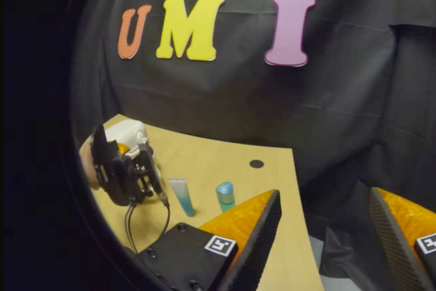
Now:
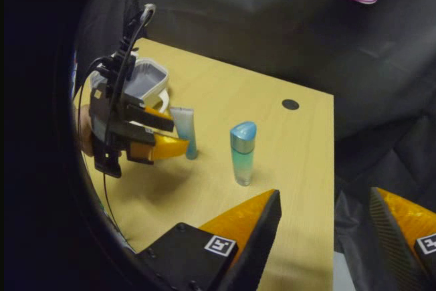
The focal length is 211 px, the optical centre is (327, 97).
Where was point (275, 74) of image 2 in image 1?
[239, 140]
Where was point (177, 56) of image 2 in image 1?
[154, 134]
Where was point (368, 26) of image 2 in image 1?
[306, 83]
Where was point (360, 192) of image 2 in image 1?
[345, 224]
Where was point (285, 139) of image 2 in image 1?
[262, 190]
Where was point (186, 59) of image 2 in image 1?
[161, 136]
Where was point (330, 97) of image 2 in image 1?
[289, 151]
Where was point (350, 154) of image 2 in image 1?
[326, 195]
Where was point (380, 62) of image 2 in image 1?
[323, 112]
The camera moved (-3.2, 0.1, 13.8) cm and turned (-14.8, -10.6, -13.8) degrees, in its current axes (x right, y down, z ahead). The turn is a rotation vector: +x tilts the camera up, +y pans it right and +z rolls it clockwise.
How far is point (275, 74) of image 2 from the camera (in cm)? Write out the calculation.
Same point in image 1: (239, 140)
Lens distortion: too large to triangulate
Estimated depth ≈ 80.4 cm
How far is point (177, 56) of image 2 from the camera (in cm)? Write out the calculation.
Same point in image 1: (154, 134)
Lens distortion: too large to triangulate
Estimated depth ≈ 68.5 cm
